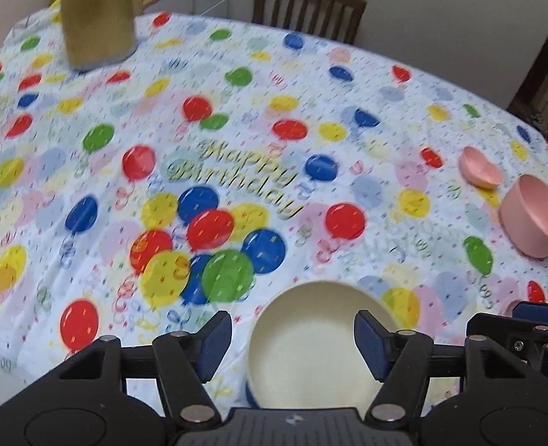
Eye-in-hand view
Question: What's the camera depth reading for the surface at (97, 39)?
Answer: 435 millimetres.

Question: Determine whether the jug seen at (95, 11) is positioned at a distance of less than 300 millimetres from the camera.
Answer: No.

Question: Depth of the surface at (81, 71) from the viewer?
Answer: 464 millimetres.

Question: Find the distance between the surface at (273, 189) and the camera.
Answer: 345 millimetres.

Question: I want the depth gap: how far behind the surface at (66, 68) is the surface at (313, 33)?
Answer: 641 millimetres.

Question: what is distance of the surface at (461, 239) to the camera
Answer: 334 millimetres.

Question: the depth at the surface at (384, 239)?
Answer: 323 millimetres.

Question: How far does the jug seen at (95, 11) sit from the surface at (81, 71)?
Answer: 117 millimetres.

